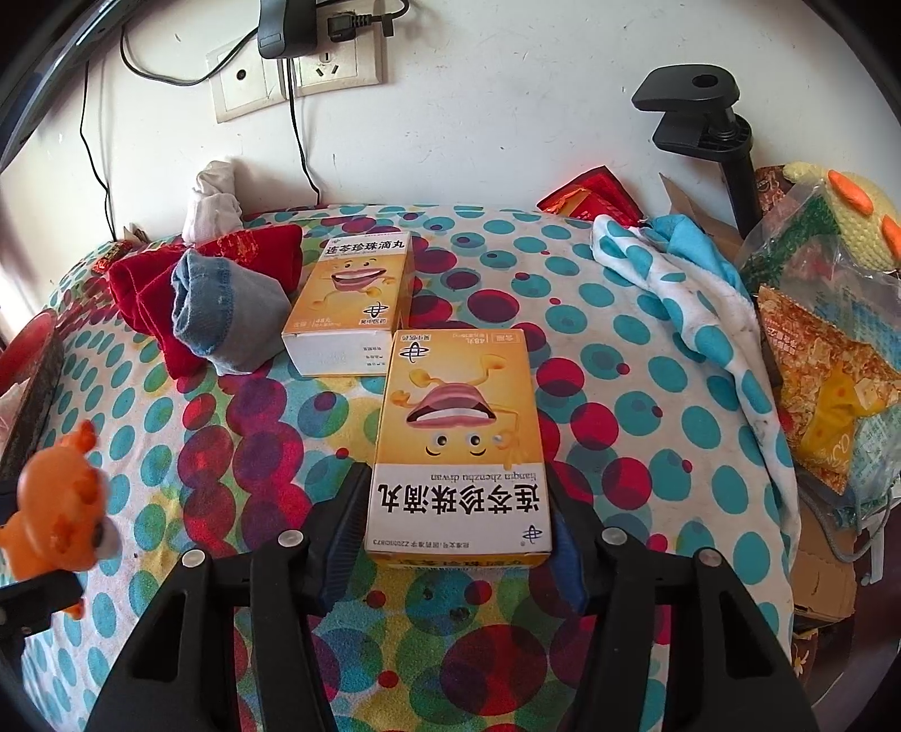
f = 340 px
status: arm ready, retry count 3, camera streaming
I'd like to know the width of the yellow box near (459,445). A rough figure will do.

50 millimeters

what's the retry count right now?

the retry count is 3.

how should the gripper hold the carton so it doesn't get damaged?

by its sides, with a light squeeze

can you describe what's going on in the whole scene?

a black gripper is holding a yellow and white medicine box over a surface covered with a colourful dotted cloth. a similar box and some rolled-up red, blue and white fabric sit behind it, near a white wall with outlets and cables. plastic bags and a yellow plush-looking thing are piled on the right.

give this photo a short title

gripper on a polka dot cloth

